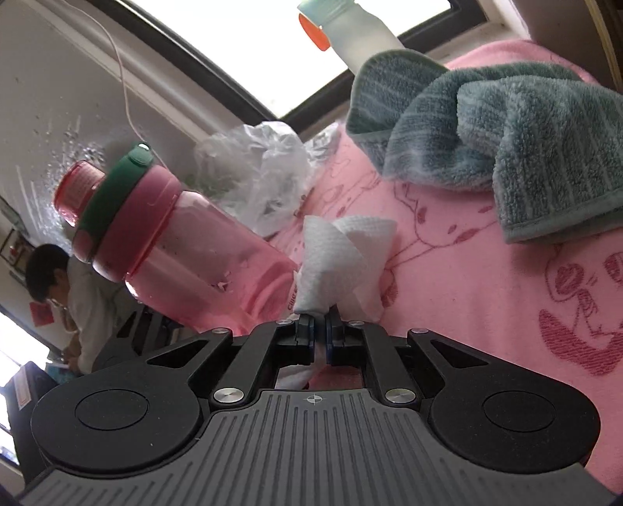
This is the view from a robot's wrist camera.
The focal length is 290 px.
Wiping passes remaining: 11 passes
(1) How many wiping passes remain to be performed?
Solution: 11 passes
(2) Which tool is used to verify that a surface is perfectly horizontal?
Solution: A spirit level
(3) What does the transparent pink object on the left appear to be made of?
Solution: Plastic
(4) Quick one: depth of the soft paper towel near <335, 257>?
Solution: ~12.0 centimeters.
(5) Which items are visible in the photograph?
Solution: Pink bottle, grey-green towel, white tissue, clear plastic bag, pink fabric, window, person, black gripper
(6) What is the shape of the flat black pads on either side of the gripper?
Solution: Each pad is rounded and has a circular outline at its centre.
